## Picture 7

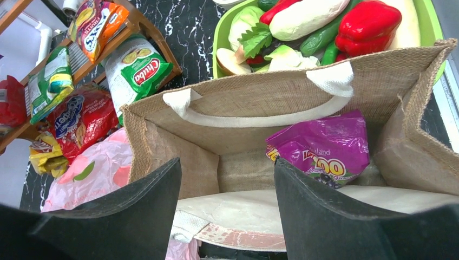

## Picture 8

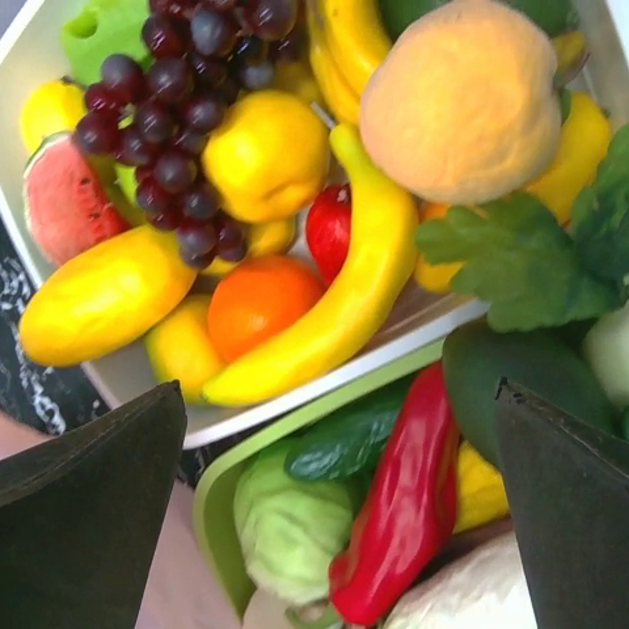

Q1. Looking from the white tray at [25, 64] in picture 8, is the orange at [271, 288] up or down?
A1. down

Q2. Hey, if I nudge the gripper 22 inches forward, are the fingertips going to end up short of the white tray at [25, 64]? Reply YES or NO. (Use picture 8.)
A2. NO

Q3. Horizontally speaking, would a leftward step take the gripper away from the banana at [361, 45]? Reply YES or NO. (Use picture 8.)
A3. YES

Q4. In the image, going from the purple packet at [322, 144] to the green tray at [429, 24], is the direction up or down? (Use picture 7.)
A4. up

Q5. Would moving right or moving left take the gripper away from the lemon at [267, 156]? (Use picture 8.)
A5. right

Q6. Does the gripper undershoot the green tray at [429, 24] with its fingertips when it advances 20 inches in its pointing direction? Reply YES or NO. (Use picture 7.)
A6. NO

